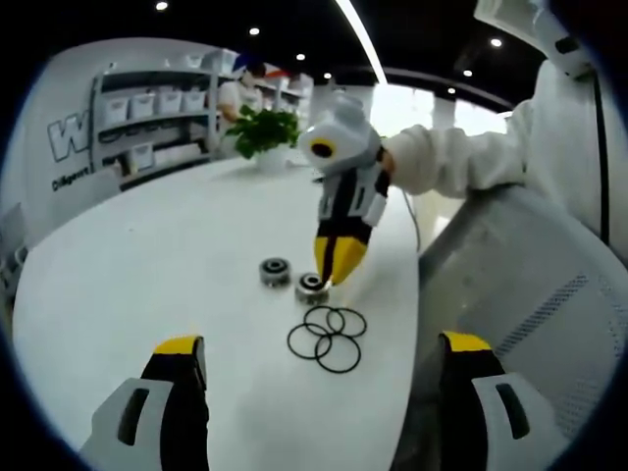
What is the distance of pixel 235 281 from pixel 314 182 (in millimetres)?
530

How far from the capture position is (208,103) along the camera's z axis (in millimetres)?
1847

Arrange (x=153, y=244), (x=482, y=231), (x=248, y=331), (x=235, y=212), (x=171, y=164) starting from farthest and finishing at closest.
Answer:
(x=171, y=164) → (x=235, y=212) → (x=153, y=244) → (x=482, y=231) → (x=248, y=331)

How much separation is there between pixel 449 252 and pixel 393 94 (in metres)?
5.400

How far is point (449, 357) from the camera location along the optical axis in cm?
6.9

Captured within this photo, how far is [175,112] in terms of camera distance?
4.796 feet

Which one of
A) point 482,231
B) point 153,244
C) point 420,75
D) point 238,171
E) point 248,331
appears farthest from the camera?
point 420,75

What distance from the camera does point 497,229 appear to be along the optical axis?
201mm

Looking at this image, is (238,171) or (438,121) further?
(438,121)

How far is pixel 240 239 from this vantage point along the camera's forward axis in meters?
0.349

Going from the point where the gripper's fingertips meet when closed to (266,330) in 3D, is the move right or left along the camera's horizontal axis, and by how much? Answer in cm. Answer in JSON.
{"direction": "left", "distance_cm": 5.8}

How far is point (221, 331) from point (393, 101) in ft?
18.226

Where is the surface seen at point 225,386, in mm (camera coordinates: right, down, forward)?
(-81, 125, 134)

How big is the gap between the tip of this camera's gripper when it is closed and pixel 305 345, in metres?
0.083

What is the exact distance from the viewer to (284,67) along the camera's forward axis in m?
3.187

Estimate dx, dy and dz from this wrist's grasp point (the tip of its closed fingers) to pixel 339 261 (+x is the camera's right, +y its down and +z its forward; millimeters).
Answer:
(15, -39, 84)

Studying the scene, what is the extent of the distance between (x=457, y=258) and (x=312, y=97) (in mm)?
5426

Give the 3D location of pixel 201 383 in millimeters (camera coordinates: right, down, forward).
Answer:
(-55, 66, 69)

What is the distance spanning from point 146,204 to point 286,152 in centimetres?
61.1

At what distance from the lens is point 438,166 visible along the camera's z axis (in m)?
0.237

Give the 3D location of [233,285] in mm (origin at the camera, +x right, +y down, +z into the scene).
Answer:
(-111, 57, 249)

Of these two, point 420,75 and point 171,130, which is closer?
point 171,130

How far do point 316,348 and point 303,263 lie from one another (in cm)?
14.3

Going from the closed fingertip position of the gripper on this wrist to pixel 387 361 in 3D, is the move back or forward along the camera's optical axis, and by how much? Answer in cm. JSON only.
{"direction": "forward", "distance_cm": 5.4}

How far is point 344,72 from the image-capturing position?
3788mm

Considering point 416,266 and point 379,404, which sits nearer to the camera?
point 379,404

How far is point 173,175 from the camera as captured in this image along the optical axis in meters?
0.869
